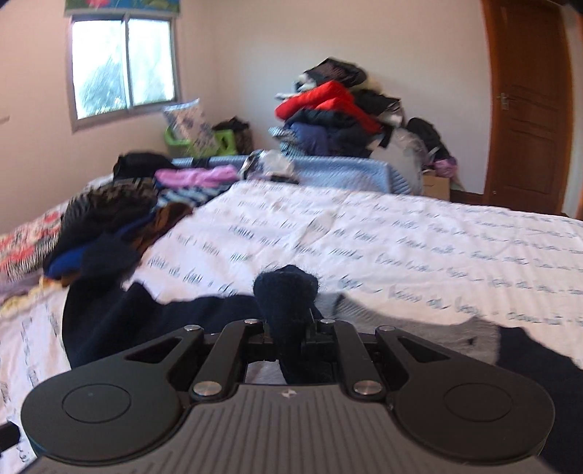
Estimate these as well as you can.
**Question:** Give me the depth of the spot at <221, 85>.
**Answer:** 99.0 in.

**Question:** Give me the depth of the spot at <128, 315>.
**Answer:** 10.2 in.

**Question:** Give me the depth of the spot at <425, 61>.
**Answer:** 65.3 in.

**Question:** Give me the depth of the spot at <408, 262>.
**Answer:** 13.9 in.

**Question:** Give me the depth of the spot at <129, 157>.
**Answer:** 35.3 in.

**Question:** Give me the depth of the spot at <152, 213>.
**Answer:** 20.2 in.

